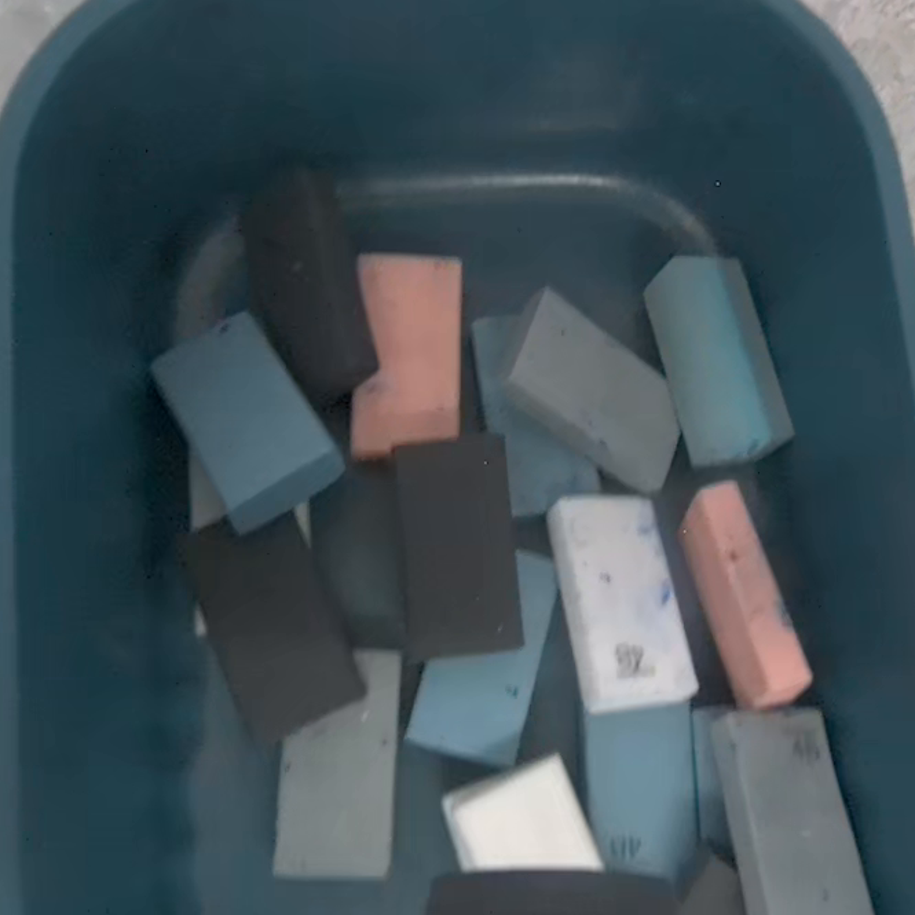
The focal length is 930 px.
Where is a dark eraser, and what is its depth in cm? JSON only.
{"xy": [274, 623], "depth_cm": 19.0}
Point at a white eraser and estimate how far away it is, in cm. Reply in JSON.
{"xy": [632, 652], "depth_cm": 19.7}
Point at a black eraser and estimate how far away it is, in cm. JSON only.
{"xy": [302, 268], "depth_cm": 20.4}
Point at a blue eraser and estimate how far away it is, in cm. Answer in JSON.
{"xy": [256, 435], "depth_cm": 19.1}
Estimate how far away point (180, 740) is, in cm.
19.7
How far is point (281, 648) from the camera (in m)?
0.190
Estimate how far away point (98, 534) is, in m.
0.174
